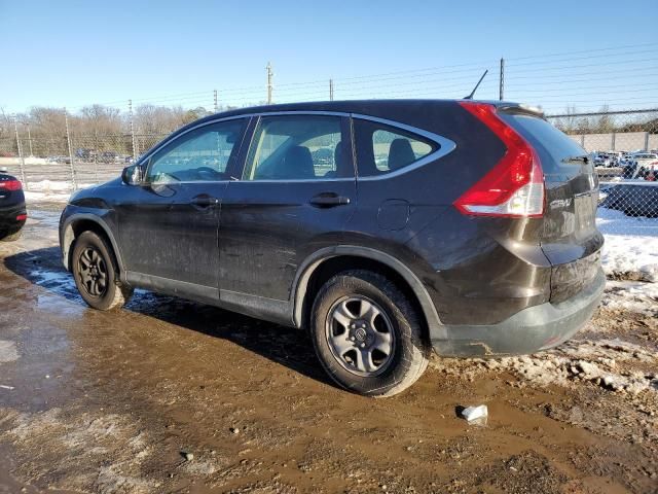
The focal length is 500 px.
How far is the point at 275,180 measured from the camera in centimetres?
345

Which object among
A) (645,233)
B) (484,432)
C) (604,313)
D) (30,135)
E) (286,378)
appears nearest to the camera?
(484,432)

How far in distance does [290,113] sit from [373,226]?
117cm

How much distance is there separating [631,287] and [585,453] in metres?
3.47

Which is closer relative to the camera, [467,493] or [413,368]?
[467,493]

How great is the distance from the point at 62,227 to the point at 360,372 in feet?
11.8

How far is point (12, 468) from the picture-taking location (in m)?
2.48

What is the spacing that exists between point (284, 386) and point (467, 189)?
5.73 ft

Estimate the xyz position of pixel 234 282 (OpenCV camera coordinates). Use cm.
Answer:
(-68, 26, 367)

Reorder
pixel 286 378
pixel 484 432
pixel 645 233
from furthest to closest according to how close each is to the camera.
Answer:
pixel 645 233 → pixel 286 378 → pixel 484 432

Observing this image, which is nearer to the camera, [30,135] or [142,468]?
[142,468]

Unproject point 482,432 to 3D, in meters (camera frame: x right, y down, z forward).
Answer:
(0.85, 1.03, 2.79)

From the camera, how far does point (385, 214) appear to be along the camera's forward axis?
2881 millimetres

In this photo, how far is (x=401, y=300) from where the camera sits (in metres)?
2.94

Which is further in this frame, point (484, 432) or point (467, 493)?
point (484, 432)

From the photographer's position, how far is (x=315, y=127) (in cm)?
340

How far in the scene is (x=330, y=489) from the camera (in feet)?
7.63

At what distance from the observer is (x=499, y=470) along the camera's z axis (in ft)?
8.00

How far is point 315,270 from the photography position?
10.8 ft

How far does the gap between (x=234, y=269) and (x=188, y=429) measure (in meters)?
1.19

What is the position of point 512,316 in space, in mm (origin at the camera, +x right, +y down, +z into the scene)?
(970, 367, 2664)

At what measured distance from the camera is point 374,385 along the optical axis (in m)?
3.10

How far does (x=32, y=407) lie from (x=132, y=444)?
886 millimetres
